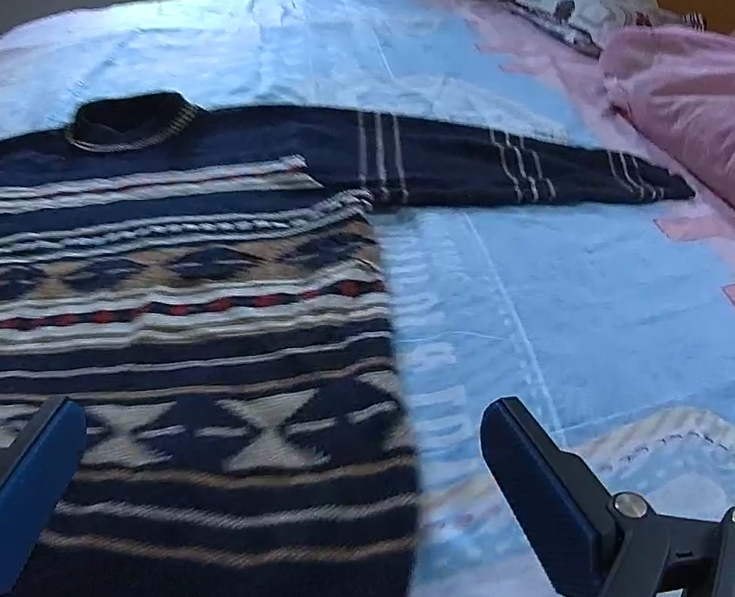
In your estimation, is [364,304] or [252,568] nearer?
[252,568]

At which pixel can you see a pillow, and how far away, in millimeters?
(565,12), 917 millimeters

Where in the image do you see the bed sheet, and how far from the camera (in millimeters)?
(549, 288), 330 millimeters

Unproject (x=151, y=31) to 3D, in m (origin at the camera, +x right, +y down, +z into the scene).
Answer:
(-0.433, -0.558, 0.804)

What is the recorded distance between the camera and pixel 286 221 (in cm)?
35.4

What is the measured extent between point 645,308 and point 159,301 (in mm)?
344

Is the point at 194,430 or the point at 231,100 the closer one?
the point at 194,430

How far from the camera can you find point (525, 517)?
0.302 ft

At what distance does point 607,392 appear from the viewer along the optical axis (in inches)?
10.24

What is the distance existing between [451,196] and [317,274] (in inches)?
6.42

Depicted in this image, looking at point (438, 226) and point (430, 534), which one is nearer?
point (430, 534)

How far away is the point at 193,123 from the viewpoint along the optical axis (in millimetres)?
470

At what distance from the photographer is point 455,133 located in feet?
1.671

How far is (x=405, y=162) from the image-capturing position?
447 millimetres

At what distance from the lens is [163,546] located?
167 mm

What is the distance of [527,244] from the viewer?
36.9 centimetres

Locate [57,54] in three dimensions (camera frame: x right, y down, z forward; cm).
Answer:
(-62.7, -50.6, 73.7)

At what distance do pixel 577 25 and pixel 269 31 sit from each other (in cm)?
68.7

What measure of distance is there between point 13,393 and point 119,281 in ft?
0.357
